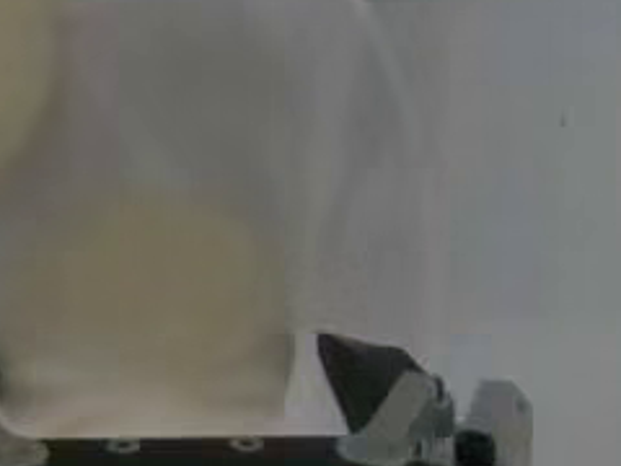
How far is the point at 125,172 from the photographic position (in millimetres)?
243

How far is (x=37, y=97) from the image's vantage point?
229 millimetres

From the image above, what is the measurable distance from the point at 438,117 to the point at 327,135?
1.35 inches

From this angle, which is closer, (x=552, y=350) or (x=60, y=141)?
(x=60, y=141)

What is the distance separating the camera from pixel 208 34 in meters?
0.246

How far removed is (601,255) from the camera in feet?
0.990

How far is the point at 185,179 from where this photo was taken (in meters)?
0.249

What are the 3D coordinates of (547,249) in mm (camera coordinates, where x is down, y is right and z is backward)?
(4, 72, -292)

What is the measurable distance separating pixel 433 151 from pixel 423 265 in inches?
1.37

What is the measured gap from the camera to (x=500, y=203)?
28.3cm

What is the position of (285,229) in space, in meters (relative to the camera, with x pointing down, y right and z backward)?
(-0.001, -0.008, -0.262)

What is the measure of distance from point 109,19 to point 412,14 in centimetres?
9.1

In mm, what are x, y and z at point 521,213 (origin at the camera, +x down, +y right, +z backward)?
(-7, 64, -287)

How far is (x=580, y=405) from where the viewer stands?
0.305m

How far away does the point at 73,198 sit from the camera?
239 mm

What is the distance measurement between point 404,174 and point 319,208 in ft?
0.090

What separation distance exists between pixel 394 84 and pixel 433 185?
0.033 m

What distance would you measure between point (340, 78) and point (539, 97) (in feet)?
0.215

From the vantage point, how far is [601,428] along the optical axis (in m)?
0.311
